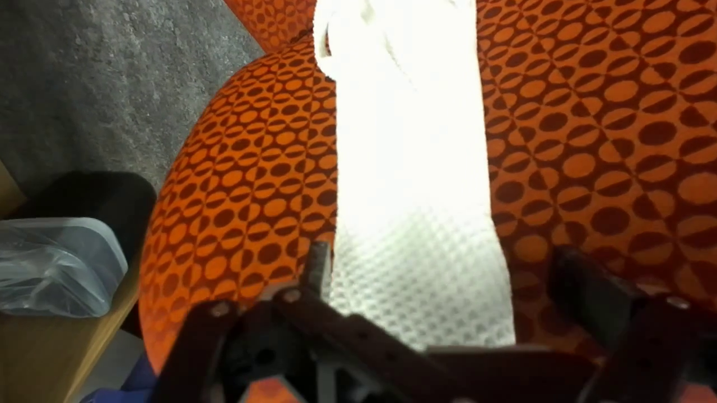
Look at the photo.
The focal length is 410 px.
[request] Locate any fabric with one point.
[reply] (414,167)
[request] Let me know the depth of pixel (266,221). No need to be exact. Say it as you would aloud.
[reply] Two hundred twenty-eight millimetres.
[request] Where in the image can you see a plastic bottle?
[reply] Not in the image.
